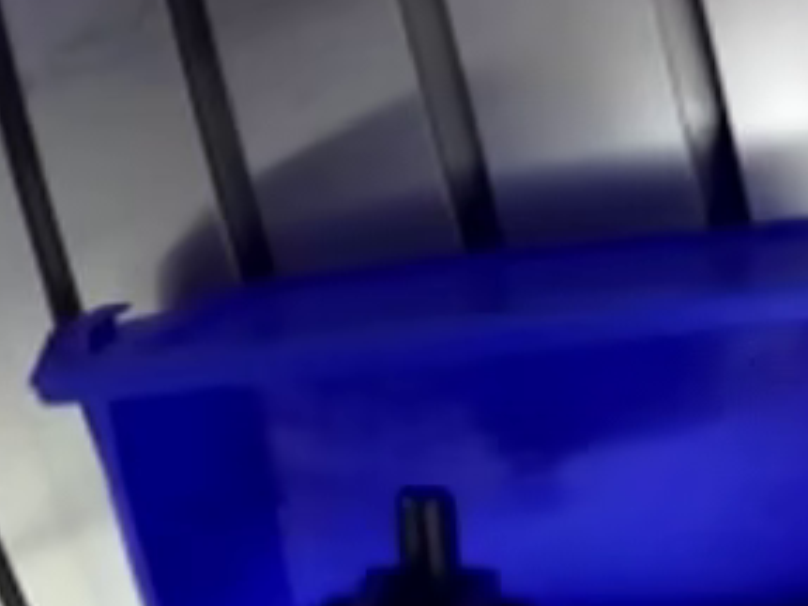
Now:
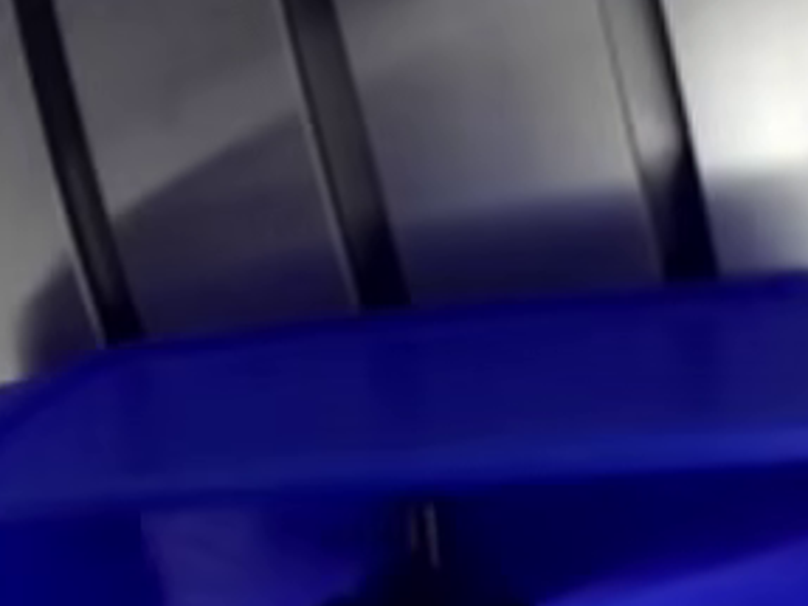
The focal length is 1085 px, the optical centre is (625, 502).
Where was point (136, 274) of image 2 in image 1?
[272, 223]
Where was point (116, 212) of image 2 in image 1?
[256, 168]
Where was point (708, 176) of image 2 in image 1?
[741, 142]
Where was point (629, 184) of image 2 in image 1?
[679, 150]
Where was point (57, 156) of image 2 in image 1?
[202, 126]
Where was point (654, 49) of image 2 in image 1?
[696, 45]
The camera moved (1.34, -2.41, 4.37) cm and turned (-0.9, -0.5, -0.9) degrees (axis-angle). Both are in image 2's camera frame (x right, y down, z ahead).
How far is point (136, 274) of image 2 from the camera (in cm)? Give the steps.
In image 1: (272, 223)
Lens distortion: too large to triangulate
Estimated depth ≈ 17.2 cm
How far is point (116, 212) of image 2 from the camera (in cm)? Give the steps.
In image 1: (256, 168)
Lens distortion: too large to triangulate
Estimated depth ≈ 16.8 cm
